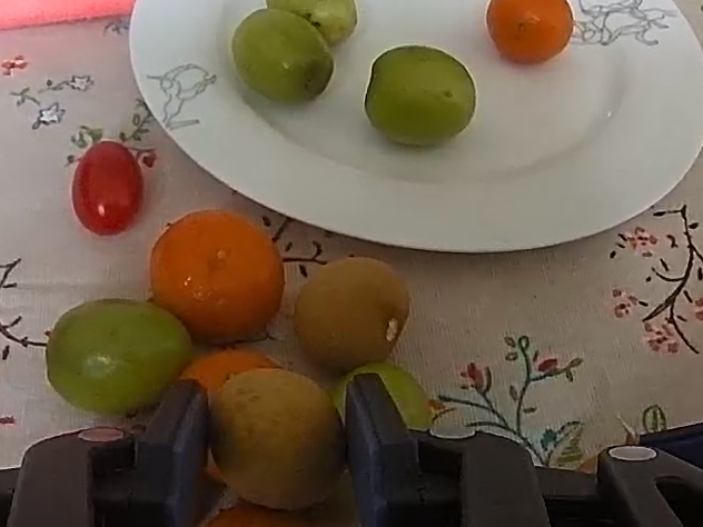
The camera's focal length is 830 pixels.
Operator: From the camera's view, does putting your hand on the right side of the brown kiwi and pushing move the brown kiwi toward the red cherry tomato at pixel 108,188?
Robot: yes
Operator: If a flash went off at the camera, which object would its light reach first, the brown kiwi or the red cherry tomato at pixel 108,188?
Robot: the brown kiwi
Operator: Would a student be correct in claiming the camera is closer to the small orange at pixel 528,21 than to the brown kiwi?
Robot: no
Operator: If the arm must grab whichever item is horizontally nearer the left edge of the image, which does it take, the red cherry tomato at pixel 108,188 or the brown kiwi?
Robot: the red cherry tomato
